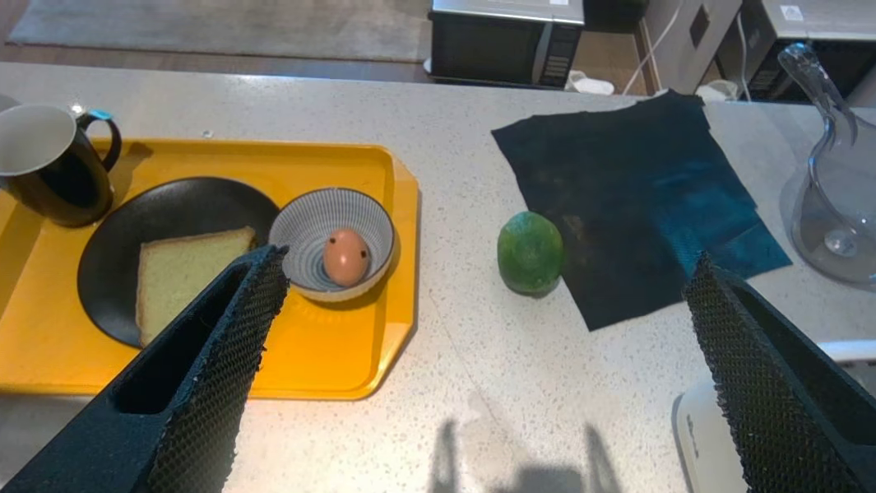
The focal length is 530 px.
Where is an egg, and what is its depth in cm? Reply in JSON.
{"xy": [345, 256], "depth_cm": 49.5}
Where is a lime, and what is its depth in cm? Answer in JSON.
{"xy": [528, 239], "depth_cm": 49.4}
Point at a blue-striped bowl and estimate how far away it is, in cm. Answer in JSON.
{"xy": [331, 208], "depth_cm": 52.0}
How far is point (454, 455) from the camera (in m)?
0.455
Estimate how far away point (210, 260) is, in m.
0.511
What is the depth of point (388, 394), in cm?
48.0
